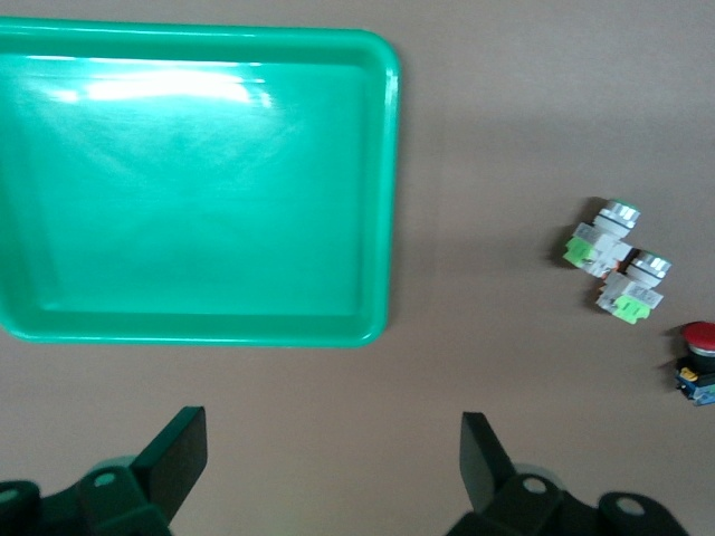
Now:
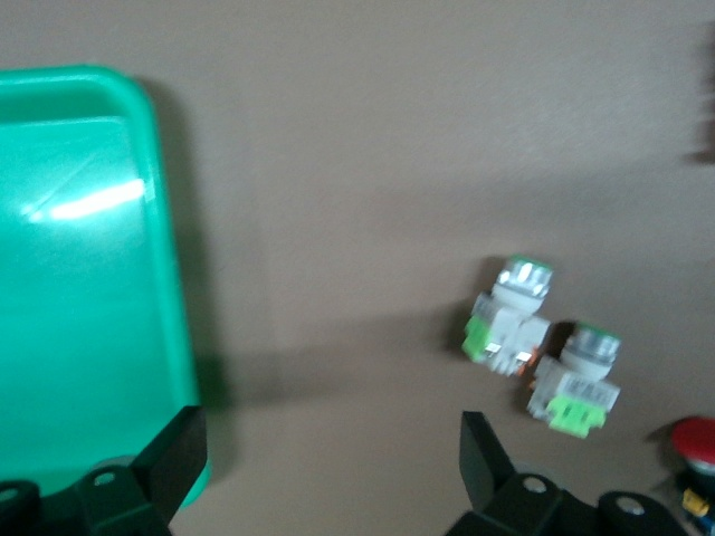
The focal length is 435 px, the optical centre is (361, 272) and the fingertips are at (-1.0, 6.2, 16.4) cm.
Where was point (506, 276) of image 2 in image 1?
[607, 212]
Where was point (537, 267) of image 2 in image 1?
[632, 208]
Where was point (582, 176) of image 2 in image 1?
[671, 147]
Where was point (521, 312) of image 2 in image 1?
[616, 236]
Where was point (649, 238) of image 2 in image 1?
[706, 196]
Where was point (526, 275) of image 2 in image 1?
[623, 212]
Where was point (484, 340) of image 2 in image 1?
[586, 253]
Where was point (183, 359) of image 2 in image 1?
[385, 242]
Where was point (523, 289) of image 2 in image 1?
[621, 222]
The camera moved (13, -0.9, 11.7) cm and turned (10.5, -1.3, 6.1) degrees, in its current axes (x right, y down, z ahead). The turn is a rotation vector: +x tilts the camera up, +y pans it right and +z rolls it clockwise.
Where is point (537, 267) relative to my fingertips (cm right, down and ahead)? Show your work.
Match in image 1: (632, 208)
Lens distortion: small
With the camera's turn undone = (632, 208) rotated by (-10.5, 1.3, -6.1) degrees = (637, 259)
Parallax in x = 637 - 537 = 100 px
Pixels from centre = 637 - 361 = 276 px
Depth = (focal length · move right - pixels from centre · move ahead) / parallax = (435 · 13 - 276 · 11.7) / 100 = (5655 - 3229.2) / 100 = 2425.8 / 100 = 24.3 cm
Right of the camera = (x - centre x) · depth / focal length = (537 - 361) · 24.3 / 435 = 9.8 cm
Down from the camera = (y - centre y) · depth / focal length = (267 - 272) · 24.3 / 435 = -0.3 cm
Offset = (right, down, depth) - fingertips = (9.8, -0.3, 24.3) - (-1.0, 6.2, 16.4) = (10.8, -6.5, 7.9) cm
Between the fingers? no
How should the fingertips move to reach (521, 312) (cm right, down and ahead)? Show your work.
Match in image 1: (616, 236)
Lens distortion: small
With the camera's turn undone = (616, 236) rotated by (-10.5, 1.3, -6.1) degrees = (627, 288)
Parallax in x = 627 - 521 = 106 px
Pixels from centre = 627 - 361 = 266 px
Depth = (focal length · move right - pixels from centre · move ahead) / parallax = (435 · 13 - 266 · 11.7) / 106 = (5655 - 3112.2) / 106 = 2542.8 / 106 = 24.0 cm
Right of the camera = (x - centre x) · depth / focal length = (521 - 361) · 24.0 / 435 = 8.8 cm
Down from the camera = (y - centre y) · depth / focal length = (312 - 272) · 24.0 / 435 = 2.2 cm
Offset = (right, down, depth) - fingertips = (8.8, 2.2, 24.0) - (-1.0, 6.2, 16.4) = (9.8, -4.0, 7.6) cm
Between the fingers? no
